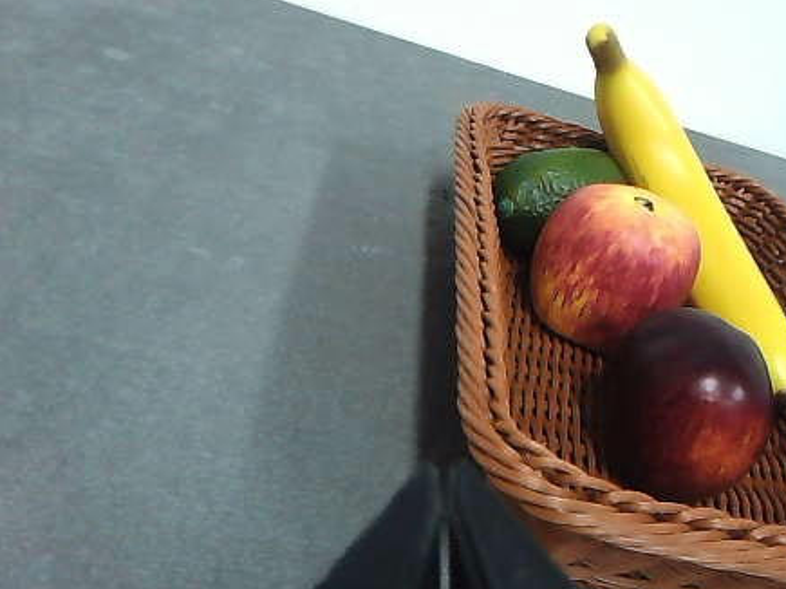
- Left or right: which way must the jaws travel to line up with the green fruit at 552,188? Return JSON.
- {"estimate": "right"}
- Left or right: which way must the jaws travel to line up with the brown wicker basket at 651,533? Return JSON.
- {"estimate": "right"}
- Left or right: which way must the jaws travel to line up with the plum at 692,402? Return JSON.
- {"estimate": "right"}
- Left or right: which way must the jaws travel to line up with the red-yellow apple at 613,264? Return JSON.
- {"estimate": "right"}
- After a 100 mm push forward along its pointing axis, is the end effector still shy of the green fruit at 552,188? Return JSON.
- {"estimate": true}
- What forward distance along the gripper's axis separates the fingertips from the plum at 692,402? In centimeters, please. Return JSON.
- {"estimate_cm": 13.6}
